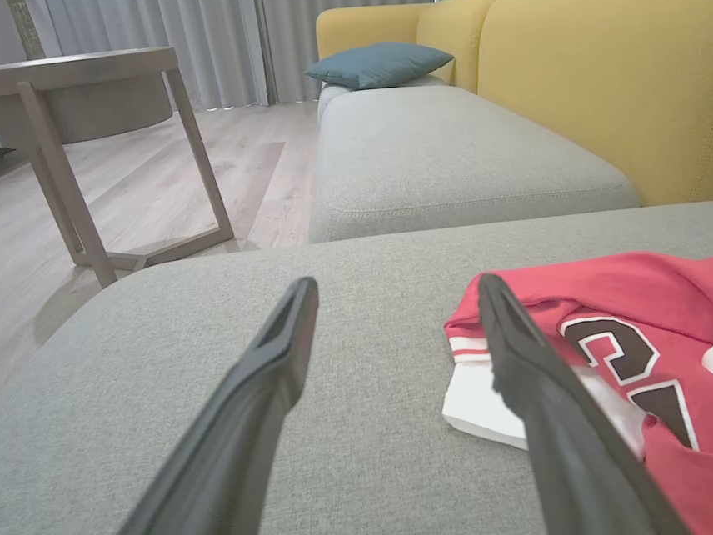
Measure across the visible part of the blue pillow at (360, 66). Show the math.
Physical span: about 65.7 cm
Opposite edges: (306, 73), (453, 56)
Span in the image = sqrt((453 - 306)^2 + (73 - 56)^2) = 148 px
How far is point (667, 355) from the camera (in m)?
0.210
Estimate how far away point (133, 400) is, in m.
0.276
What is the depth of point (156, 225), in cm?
143.5
